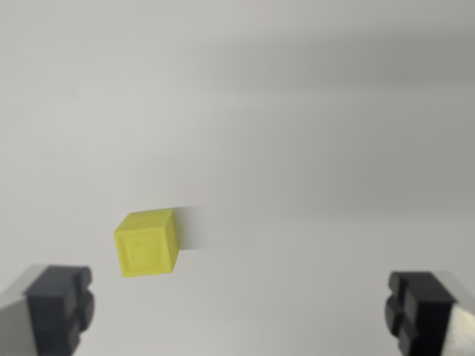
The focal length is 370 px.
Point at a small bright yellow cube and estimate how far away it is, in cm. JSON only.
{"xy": [148, 242], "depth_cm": 40.4}
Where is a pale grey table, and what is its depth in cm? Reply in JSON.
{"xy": [297, 111], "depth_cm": 41.5}
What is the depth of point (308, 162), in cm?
43.0
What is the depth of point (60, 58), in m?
0.398
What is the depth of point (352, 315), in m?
0.484
